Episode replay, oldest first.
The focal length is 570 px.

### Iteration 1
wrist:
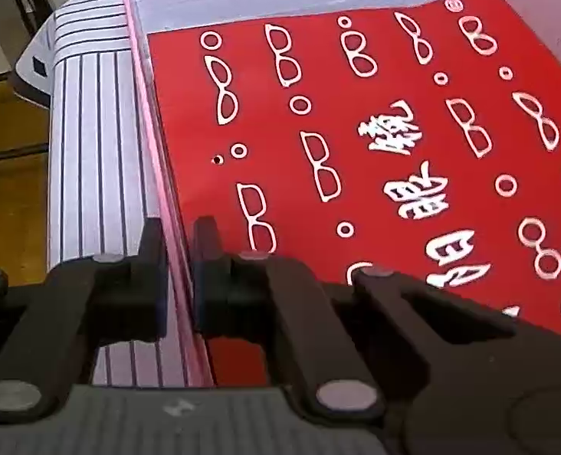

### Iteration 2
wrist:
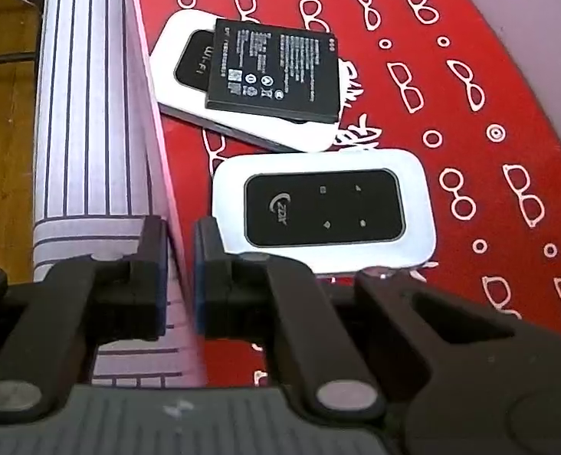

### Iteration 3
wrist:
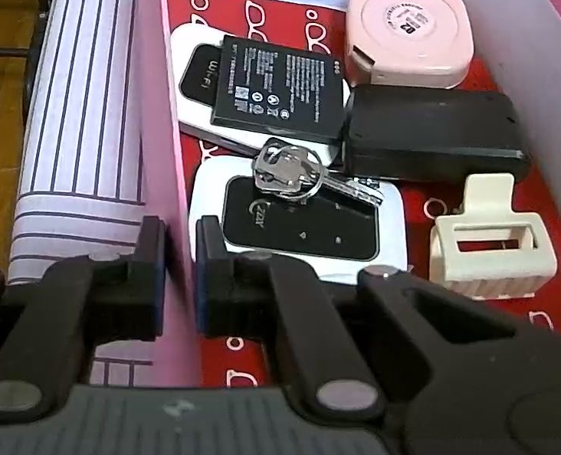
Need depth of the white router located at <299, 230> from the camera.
about 25.0 centimeters

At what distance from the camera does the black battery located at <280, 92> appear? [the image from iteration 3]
about 27.1 centimeters

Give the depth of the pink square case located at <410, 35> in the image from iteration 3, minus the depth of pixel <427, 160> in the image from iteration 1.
4.1 centimeters

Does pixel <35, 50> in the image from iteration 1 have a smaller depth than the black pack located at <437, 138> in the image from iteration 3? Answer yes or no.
no

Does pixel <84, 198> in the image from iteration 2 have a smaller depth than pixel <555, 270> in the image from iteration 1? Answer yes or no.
no

